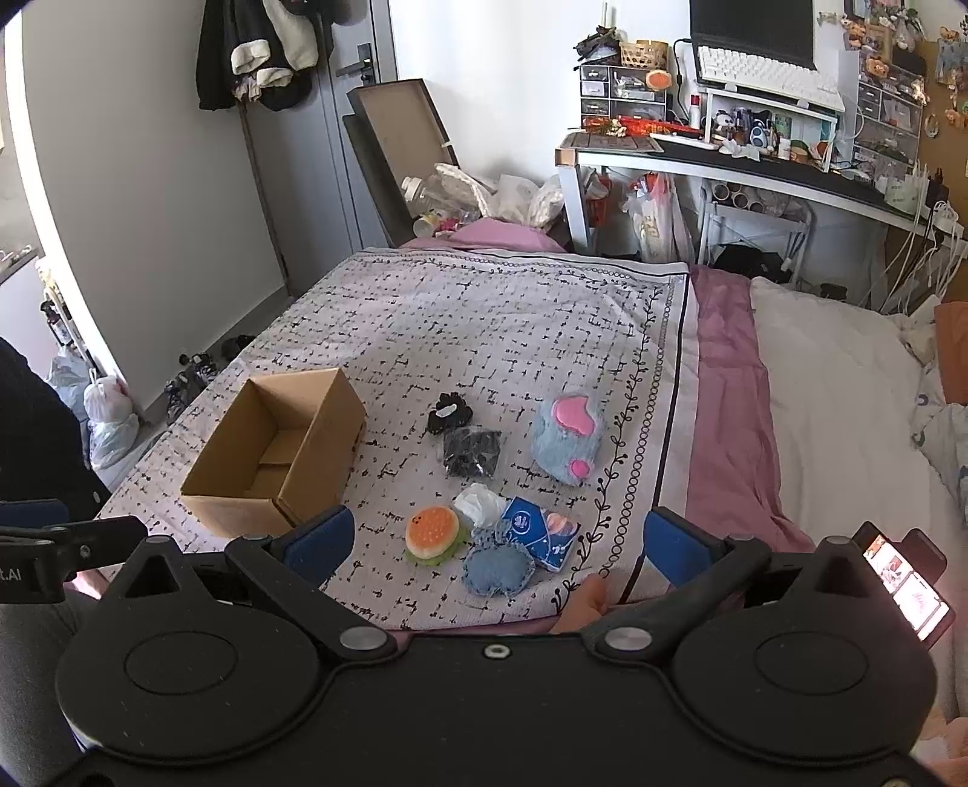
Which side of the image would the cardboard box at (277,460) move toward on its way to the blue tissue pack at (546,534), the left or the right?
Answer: Right.
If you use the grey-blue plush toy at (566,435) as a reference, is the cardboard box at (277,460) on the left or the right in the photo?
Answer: Left.
